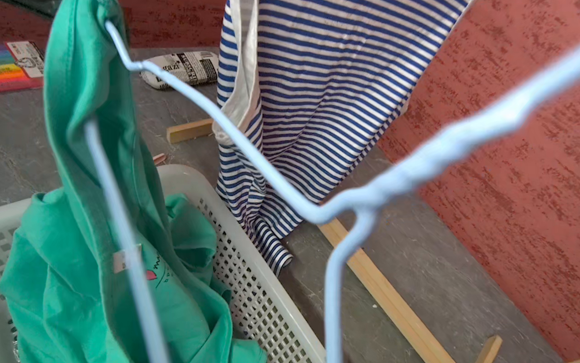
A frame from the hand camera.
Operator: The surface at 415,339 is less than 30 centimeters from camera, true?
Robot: no
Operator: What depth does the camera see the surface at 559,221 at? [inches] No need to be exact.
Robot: Estimated at 18 inches.
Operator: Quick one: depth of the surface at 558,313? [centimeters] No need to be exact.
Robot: Maybe 49 centimeters.
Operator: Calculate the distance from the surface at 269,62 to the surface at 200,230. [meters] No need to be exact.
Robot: 0.19 meters or so.
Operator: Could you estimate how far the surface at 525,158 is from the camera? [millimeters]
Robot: Somewhere near 493 millimeters.
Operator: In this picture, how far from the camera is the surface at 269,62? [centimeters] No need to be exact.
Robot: That's 31 centimeters.
